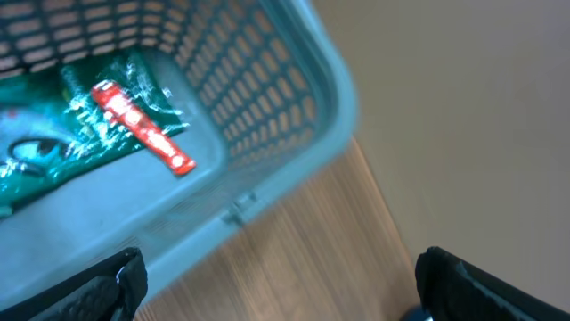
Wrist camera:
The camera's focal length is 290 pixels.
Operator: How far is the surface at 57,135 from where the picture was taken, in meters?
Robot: around 0.347 meters
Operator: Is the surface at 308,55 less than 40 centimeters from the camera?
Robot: yes
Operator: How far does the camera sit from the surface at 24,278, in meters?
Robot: around 0.321 meters
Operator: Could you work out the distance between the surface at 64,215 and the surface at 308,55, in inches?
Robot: around 13.5 inches
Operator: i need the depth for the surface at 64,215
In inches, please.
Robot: around 13.7 inches
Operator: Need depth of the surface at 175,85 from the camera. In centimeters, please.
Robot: around 44.9 centimeters
